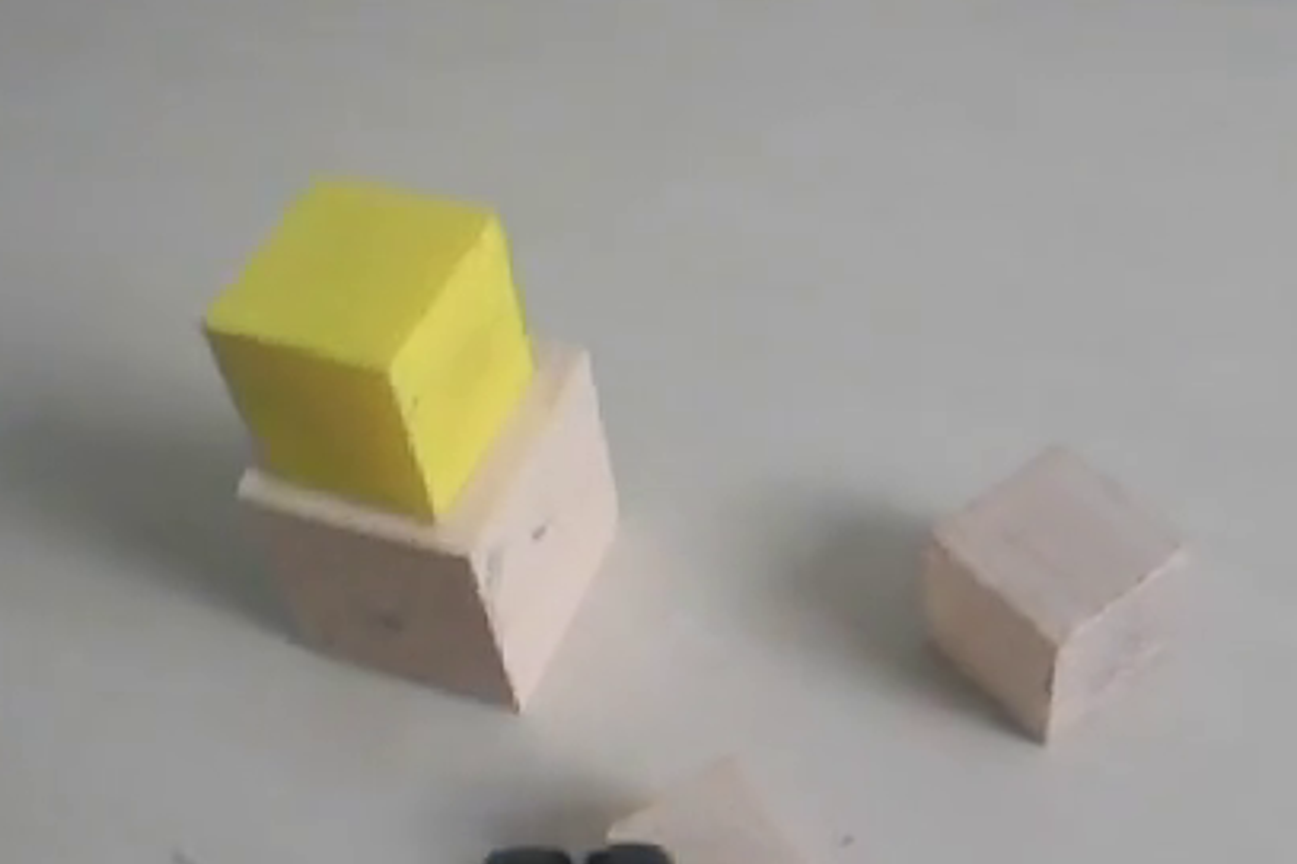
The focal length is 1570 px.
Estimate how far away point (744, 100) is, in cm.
65.6
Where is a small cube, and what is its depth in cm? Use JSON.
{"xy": [1056, 572], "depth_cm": 42.6}
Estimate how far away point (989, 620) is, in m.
0.440
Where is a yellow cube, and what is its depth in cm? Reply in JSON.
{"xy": [368, 342], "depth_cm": 39.9}
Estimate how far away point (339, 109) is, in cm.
70.6
